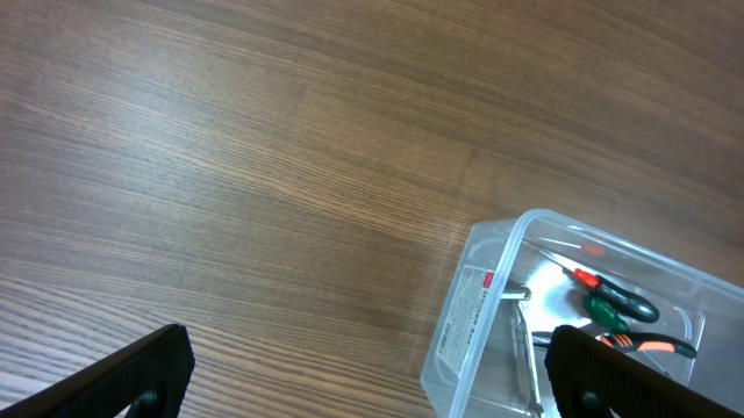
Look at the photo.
Laterally, the black-and-red screwdriver at (631, 303) lies away from the gripper tips by 0.250 m to the right.
Measured against the claw, the container at (500, 254) lies right.
The black-and-red screwdriver at (631, 303) lies ahead of the gripper tips, along the gripper axis, by 0.213 m.
